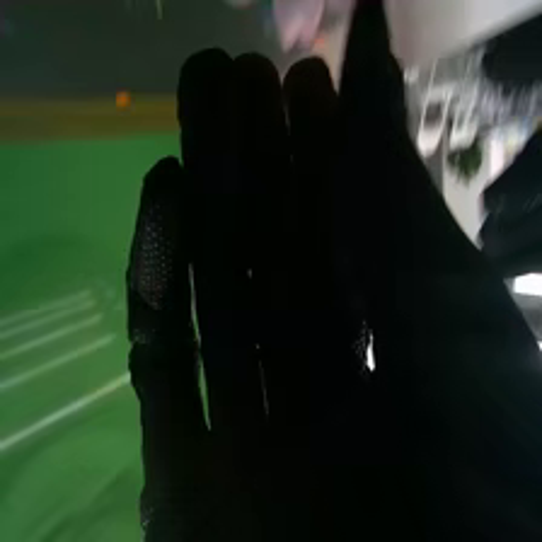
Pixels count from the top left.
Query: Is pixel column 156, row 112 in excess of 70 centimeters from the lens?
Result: No.
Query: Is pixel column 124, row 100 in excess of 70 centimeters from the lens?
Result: No.
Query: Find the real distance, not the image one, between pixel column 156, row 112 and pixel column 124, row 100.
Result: The distance is about 4.0 centimeters.
